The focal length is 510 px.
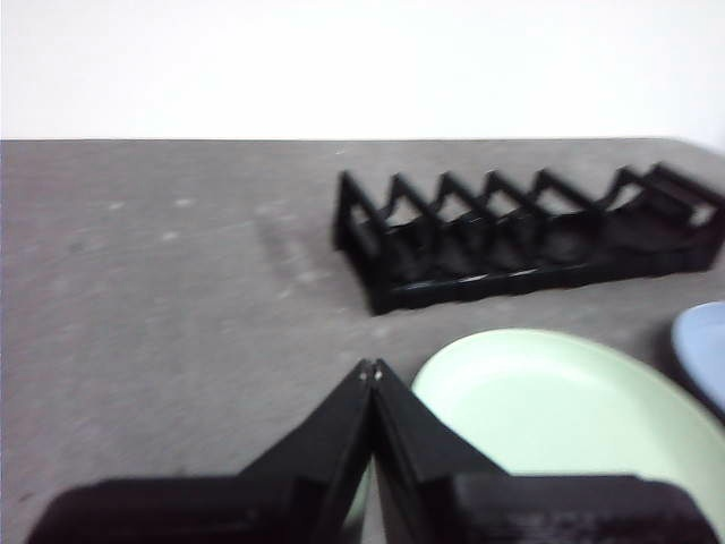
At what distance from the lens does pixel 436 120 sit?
820 mm

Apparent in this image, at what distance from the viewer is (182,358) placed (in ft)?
1.148

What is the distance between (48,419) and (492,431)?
10.40 inches

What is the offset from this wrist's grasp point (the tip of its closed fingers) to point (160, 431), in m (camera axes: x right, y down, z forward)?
(-0.122, 0.065, 0.166)

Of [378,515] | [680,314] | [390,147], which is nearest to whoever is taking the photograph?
[378,515]

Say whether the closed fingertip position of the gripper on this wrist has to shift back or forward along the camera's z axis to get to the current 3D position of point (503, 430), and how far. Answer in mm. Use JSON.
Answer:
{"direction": "forward", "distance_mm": 198}

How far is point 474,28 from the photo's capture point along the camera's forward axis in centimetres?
74.8

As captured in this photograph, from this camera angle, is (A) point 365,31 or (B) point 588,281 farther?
(A) point 365,31

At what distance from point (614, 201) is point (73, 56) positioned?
648 mm

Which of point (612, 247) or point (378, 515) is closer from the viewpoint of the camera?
point (378, 515)

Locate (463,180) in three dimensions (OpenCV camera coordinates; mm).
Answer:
(125, -124, 693)

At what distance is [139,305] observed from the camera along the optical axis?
39.1 centimetres

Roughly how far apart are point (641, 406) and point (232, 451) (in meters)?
0.269

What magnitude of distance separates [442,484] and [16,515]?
10.82 inches

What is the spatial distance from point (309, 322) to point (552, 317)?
0.209 m

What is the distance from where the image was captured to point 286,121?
2.408 ft

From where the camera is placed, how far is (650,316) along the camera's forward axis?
0.466 meters

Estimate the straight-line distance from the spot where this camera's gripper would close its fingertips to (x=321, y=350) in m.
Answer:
0.245

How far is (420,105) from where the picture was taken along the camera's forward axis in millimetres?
795

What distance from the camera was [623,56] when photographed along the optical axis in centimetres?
86.9

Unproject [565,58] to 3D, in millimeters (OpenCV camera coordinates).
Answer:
(313, -346, 833)

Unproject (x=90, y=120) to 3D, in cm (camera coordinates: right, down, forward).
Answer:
(-35.0, -18.9, 64.3)

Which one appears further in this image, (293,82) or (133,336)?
(293,82)

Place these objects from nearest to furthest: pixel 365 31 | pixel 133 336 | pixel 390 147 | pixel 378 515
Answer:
pixel 378 515
pixel 133 336
pixel 365 31
pixel 390 147

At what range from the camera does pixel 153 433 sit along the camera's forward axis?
0.296 m

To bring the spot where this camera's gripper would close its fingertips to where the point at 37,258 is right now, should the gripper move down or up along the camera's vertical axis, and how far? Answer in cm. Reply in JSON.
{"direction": "up", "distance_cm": 3.8}

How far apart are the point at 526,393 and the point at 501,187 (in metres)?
0.225
